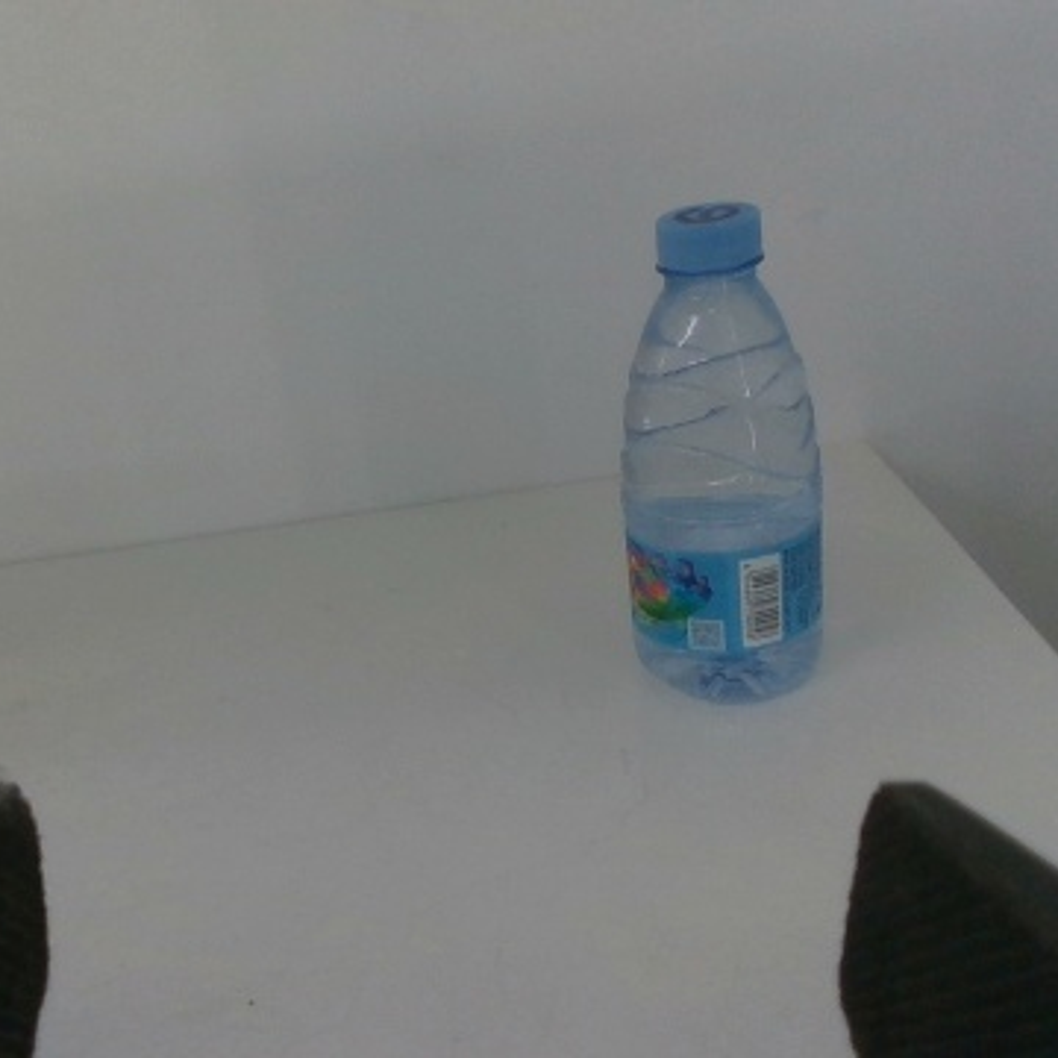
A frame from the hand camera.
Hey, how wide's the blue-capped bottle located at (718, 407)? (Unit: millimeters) 61 mm.
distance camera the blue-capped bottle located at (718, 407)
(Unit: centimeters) 40.7 cm.
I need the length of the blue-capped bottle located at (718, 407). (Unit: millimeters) 163 mm.
